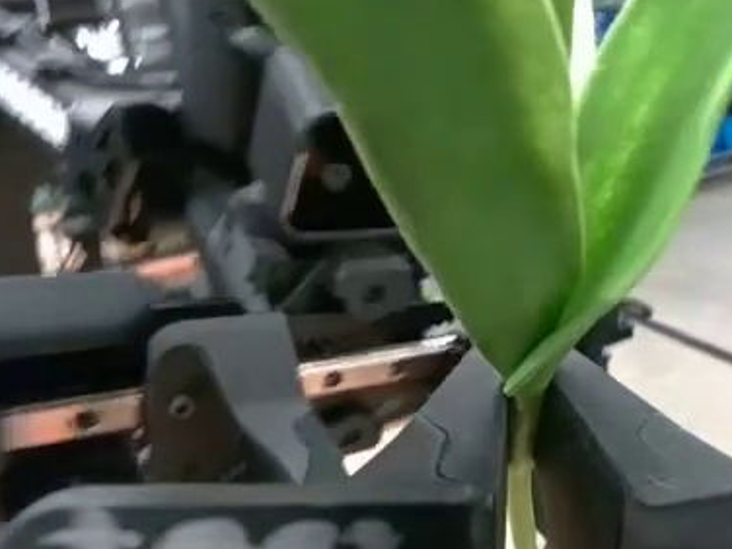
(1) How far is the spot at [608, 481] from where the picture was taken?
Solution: About 6.1 centimetres
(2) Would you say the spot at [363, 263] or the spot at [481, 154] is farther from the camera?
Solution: The spot at [363, 263]
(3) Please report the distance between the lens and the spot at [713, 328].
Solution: About 255.6 centimetres
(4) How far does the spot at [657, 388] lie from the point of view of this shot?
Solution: About 225.2 centimetres
